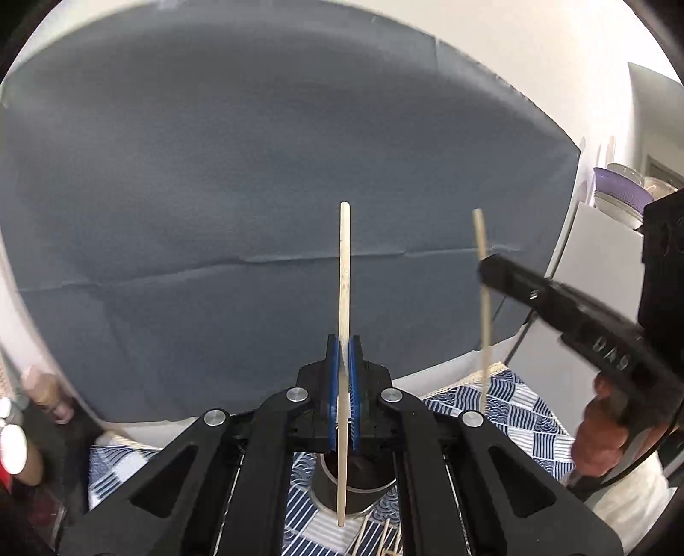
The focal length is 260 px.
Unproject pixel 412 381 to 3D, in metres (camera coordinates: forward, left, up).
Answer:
(0.551, -0.161, -0.233)

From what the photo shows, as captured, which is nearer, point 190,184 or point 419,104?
point 190,184

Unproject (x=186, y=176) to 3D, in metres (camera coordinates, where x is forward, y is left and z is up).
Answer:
(0.205, 0.147, 0.097)

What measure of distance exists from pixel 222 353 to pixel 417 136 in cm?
37.4

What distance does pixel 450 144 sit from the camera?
0.291 m

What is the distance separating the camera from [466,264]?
421 mm

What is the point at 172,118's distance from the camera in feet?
0.558

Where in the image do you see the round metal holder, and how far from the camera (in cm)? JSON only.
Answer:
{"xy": [359, 492], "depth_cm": 20.8}

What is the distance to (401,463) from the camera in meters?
0.057

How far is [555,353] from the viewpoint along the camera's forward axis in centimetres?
63.6

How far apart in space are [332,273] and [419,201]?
145mm

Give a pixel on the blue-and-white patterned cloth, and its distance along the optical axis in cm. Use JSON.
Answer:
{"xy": [509, 411], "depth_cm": 46.9}

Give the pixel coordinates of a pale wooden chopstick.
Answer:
(344, 274)

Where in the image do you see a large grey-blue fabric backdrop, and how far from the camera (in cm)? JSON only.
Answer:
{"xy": [257, 171], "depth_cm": 23.0}

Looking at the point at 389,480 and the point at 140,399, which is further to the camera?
the point at 140,399

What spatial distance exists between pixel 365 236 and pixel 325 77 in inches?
7.46

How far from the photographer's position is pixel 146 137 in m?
0.167

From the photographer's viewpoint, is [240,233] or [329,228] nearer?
[240,233]

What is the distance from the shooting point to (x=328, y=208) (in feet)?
0.916

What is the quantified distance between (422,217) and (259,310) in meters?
0.241

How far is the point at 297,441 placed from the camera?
0.068 meters
